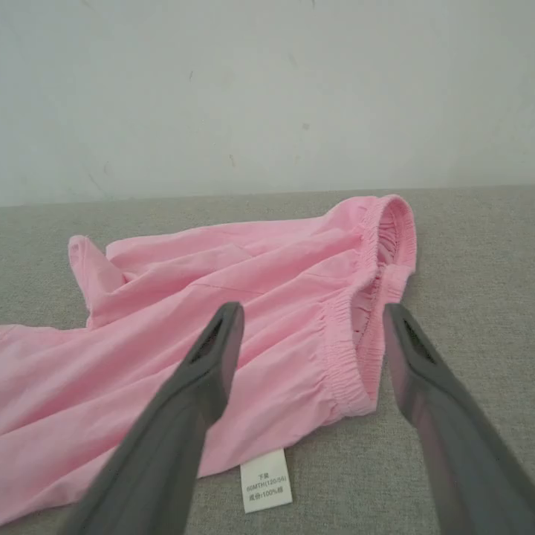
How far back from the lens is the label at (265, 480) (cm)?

20.1 cm

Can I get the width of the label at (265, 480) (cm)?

2.6 cm

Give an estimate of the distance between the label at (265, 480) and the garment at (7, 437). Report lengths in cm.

15.7 cm

